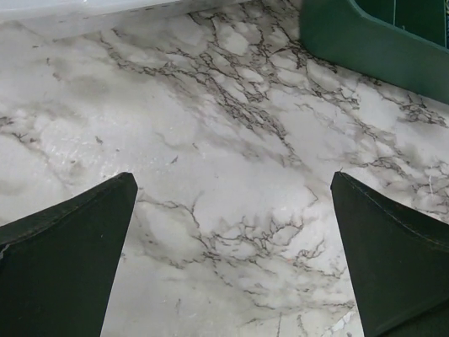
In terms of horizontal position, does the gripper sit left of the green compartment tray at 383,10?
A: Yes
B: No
A
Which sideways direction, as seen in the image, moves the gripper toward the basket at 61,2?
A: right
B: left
B
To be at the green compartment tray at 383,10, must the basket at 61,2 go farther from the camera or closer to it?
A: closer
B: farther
B
